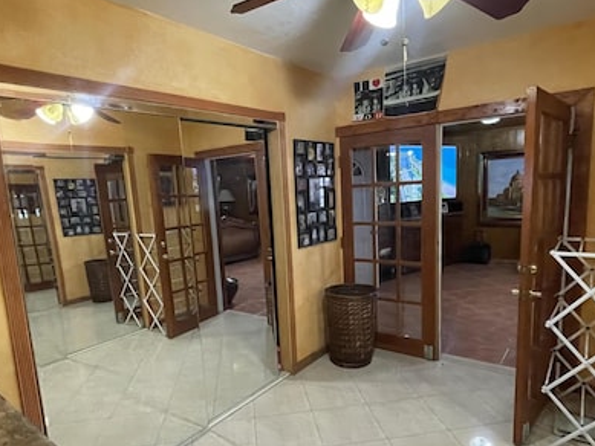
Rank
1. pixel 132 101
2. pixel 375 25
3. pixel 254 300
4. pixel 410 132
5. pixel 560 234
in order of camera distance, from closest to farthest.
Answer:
pixel 375 25 → pixel 132 101 → pixel 560 234 → pixel 410 132 → pixel 254 300

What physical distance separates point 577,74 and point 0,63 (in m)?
3.09

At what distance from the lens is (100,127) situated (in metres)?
2.19

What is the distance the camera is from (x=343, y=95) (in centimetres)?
350

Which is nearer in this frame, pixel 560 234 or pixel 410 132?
pixel 560 234

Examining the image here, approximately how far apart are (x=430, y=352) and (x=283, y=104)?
2.29 meters

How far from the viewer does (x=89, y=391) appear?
220 cm

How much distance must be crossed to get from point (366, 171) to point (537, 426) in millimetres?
2188

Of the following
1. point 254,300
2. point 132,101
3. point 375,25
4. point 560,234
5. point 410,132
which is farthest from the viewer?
point 254,300

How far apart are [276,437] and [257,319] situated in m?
1.70

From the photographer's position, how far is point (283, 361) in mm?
3113

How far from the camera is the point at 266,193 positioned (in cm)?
312

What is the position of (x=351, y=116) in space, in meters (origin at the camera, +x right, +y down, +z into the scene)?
(0.45, -0.89, 3.48)

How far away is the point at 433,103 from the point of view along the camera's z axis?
307 cm

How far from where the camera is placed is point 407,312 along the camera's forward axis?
3.49 metres

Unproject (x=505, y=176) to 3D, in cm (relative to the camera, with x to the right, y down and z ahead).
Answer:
(344, -74, 680)

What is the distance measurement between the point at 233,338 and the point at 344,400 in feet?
3.84

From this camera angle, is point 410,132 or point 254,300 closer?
point 410,132

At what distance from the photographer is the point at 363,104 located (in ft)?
11.2

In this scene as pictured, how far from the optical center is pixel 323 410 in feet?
8.48

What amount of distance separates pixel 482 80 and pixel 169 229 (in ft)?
7.94

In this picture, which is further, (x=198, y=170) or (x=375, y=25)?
(x=198, y=170)

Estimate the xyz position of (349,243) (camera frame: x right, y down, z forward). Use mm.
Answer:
(459, 203, 3568)
